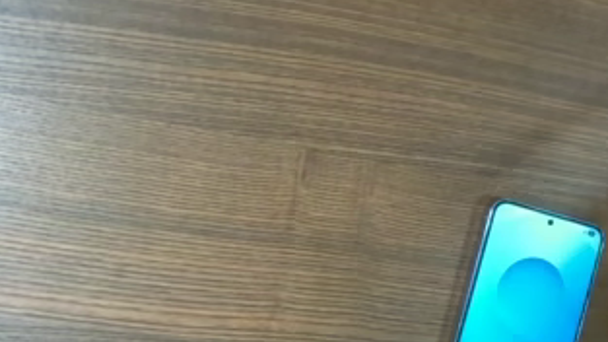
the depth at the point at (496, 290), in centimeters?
32.7cm

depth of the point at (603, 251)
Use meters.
0.346m

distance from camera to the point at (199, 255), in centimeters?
31.3cm

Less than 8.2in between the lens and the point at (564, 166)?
no

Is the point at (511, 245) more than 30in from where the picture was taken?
no

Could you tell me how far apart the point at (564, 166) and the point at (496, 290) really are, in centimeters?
8.1cm

